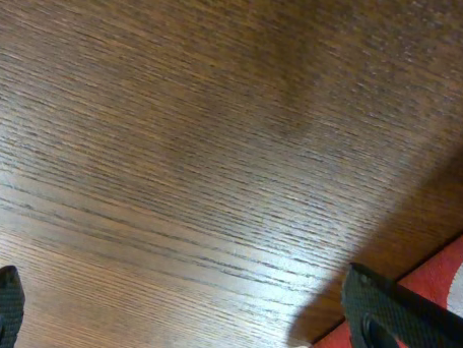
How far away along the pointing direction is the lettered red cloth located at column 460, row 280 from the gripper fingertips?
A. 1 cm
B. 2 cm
B
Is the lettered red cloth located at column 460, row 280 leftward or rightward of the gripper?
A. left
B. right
B
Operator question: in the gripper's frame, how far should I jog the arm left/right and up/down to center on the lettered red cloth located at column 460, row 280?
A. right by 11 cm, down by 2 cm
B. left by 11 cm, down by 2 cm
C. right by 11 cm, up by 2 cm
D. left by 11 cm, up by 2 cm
A
